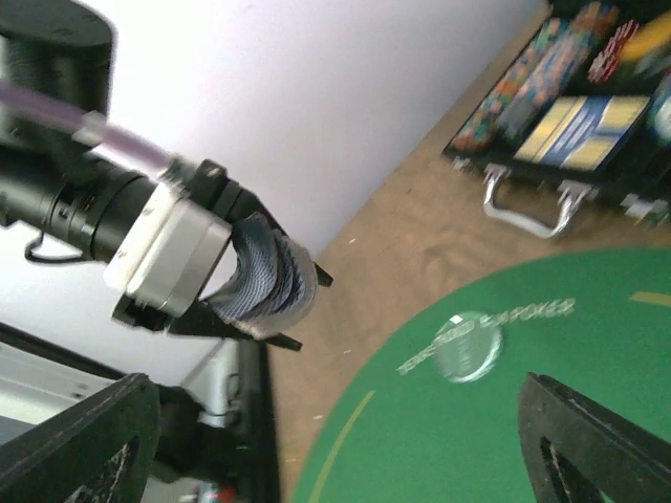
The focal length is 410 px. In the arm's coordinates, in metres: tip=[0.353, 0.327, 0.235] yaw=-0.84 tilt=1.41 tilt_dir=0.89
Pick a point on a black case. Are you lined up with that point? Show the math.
Black case: at (632, 178)
Spot straight below the gripper: below the picture
Gap right in the picture ≈ 0.108 m
Gap up in the picture ≈ 0.197 m
Picture right, in the arm's axes = (cos(yaw), sin(yaw)) = (cos(-0.84), sin(-0.84)) = (0.667, -0.745)
Picture up, in the arm's axes = (-sin(yaw), cos(yaw)) = (0.745, 0.667)
Move = gap right · picture right + gap up · picture up = 0.108 · (0.667, -0.745) + 0.197 · (0.745, 0.667) = (0.219, 0.051) m
Goal = tip + move = (0.353, 0.327) + (0.219, 0.051) = (0.572, 0.378) m
Length of the move = √(0.219² + 0.051²) = 0.225 m
Lined up (within 0.02 m)? 0.225 ≥ 0.02, so no
